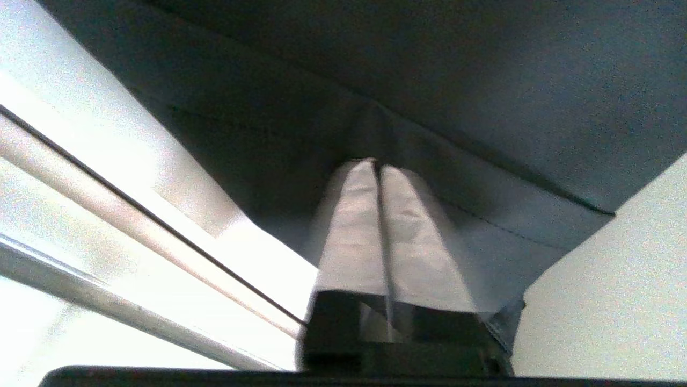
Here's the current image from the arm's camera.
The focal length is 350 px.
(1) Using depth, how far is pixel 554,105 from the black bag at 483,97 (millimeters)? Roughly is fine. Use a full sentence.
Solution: The vector from pixel 554,105 to the black bag at 483,97 has a length of 38 millimeters.
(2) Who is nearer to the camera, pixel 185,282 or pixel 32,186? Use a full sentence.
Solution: In the comparison between pixel 185,282 and pixel 32,186, the closer to the camera is pixel 32,186.
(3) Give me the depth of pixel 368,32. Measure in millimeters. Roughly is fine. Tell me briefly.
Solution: By my estimate, pixel 368,32 is 122 millimeters from the camera.
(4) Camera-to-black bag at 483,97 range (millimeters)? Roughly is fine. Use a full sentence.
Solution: The range from the camera to the black bag at 483,97 is 148 millimeters.
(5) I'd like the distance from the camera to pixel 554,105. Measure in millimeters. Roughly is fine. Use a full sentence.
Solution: In this image, the depth of pixel 554,105 is roughly 158 millimeters.
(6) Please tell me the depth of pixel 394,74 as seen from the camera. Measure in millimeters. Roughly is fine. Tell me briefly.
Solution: By my estimate, pixel 394,74 is 133 millimeters from the camera.
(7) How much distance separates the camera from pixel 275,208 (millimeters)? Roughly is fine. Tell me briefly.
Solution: Pixel 275,208 is at a depth of 151 millimeters.
